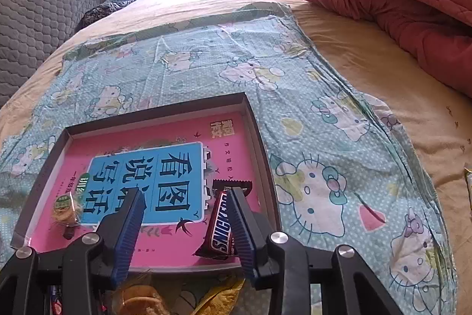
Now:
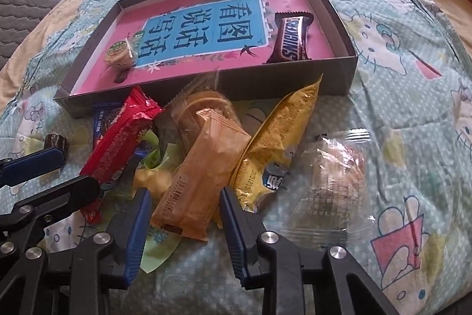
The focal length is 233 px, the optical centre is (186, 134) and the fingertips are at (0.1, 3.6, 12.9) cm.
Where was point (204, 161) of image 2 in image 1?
out of view
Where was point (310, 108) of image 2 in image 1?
[229, 309]
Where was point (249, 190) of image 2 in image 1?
out of view
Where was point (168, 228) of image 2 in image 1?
out of view
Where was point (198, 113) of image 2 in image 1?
out of view
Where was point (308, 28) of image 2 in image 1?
[244, 203]
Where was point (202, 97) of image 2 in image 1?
[136, 295]
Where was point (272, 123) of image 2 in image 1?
out of view
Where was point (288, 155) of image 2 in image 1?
out of view
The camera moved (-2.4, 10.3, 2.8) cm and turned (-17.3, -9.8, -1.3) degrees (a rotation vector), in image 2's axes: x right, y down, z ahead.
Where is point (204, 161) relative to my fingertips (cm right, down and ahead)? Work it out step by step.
Match in image 1: out of view, so can't triangulate
Depth ≈ 12.9 cm
Right of the camera = (x − centre x) × depth ÷ focal length = (204 − 186) × 12.9 ÷ 233 = 1.0 cm
Down from the camera = (y − centre y) × depth ÷ focal length = (161 − 134) × 12.9 ÷ 233 = 1.5 cm
From the fingertips = (right, down, depth) − fingertips = (1.0, 1.5, 12.9) − (0.1, 3.6, 12.9) = (0.9, -2.1, 0.0) cm
Between the fingers? no
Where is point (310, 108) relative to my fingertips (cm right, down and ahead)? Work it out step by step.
Match in image 1: (229, 309)
Lens distortion: too large to triangulate
Depth ≈ 13.4 cm
Right of the camera ≈ 8.0 cm
Down from the camera ≈ -1.6 cm
From the fingertips = (right, down, depth) − fingertips = (8.0, -1.6, 13.4) − (0.1, 3.6, 12.9) = (7.9, -5.2, 0.5) cm
Between the fingers? no
